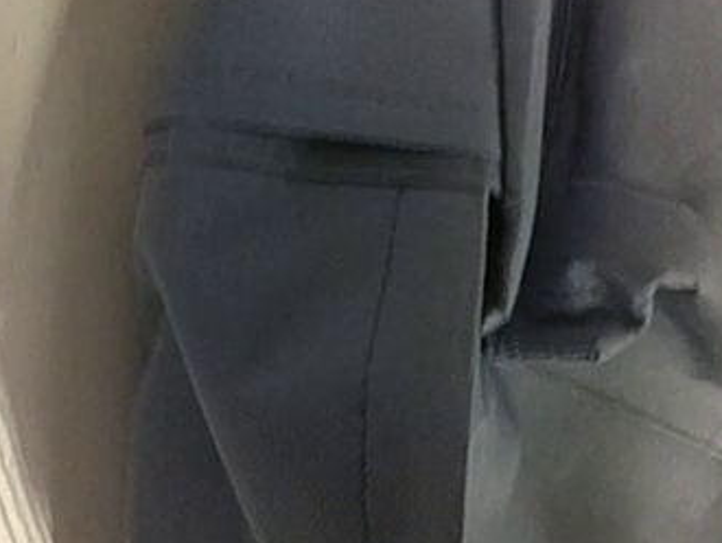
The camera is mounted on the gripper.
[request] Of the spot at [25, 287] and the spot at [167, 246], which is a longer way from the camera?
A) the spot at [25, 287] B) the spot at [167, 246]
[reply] A)
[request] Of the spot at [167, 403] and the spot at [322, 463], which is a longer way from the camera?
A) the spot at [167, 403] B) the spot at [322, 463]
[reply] A)
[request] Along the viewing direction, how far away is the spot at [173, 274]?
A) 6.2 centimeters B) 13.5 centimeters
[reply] B)
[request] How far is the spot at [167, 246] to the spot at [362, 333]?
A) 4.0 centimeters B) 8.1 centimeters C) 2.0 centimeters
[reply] A)
